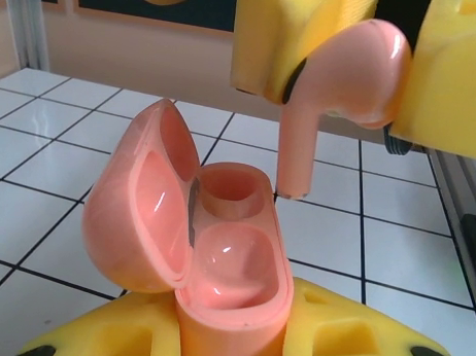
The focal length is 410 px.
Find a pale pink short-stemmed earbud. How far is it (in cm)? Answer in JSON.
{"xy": [343, 80], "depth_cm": 5.9}
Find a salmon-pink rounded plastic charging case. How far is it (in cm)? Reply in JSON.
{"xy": [230, 287], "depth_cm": 7.6}
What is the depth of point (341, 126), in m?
0.68
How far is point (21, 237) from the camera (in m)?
0.39
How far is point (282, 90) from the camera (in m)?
0.07
